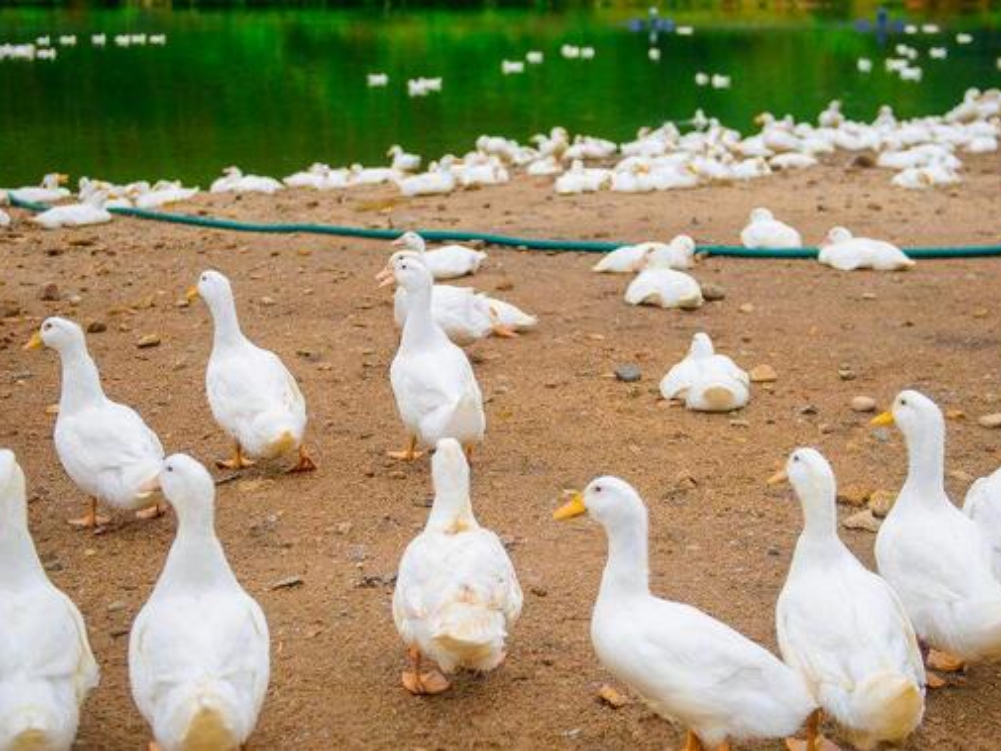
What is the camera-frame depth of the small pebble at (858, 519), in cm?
523.4
